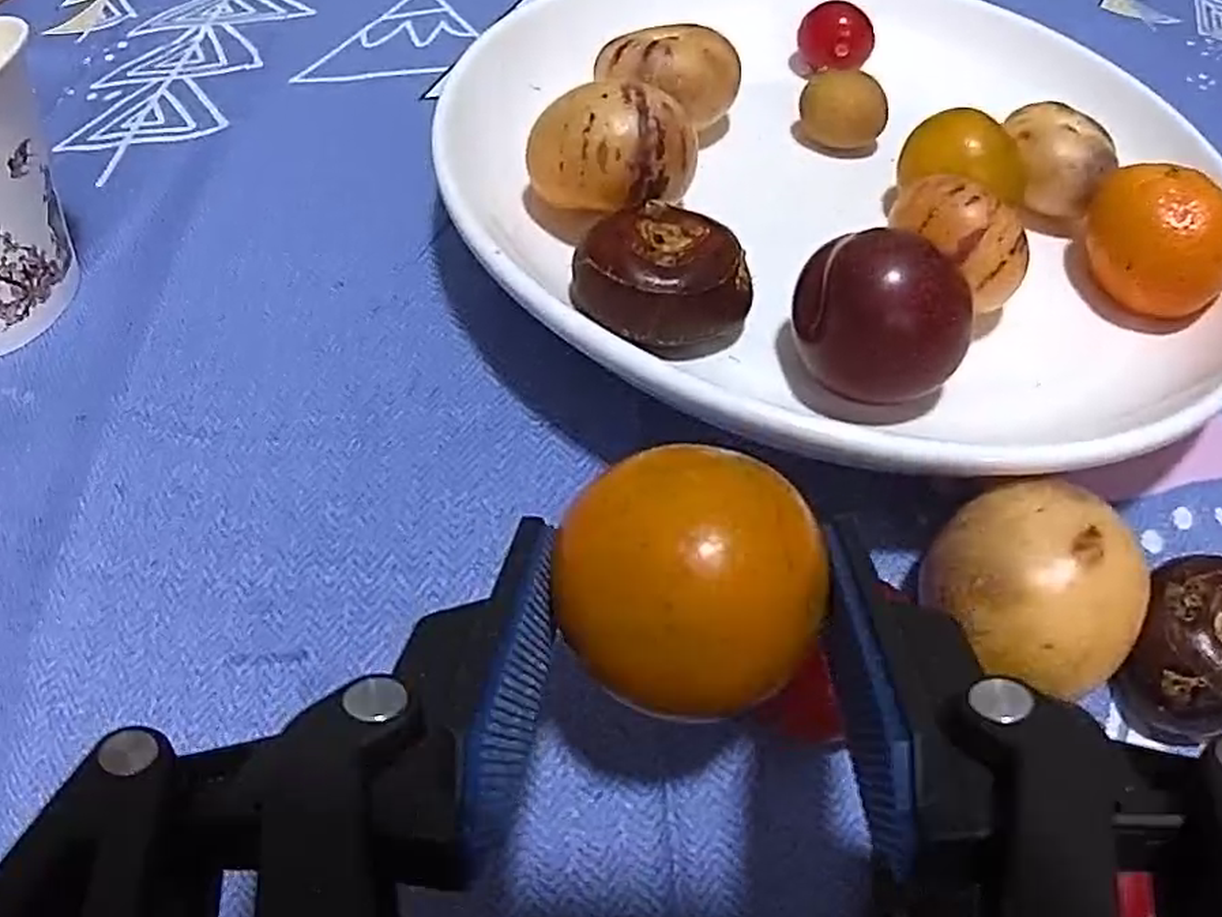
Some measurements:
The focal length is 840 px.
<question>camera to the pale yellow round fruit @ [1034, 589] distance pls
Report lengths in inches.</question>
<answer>5.2</answer>
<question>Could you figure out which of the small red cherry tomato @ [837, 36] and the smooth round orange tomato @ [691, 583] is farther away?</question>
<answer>small red cherry tomato</answer>
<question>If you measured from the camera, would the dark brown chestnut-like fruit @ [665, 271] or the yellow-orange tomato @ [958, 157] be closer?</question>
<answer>dark brown chestnut-like fruit</answer>
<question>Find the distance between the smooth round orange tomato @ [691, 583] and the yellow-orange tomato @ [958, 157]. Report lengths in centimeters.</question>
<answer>16.4</answer>
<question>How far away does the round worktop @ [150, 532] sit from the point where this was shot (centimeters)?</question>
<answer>15.8</answer>
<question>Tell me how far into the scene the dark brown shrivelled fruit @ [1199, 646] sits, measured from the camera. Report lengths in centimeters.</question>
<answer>13.8</answer>
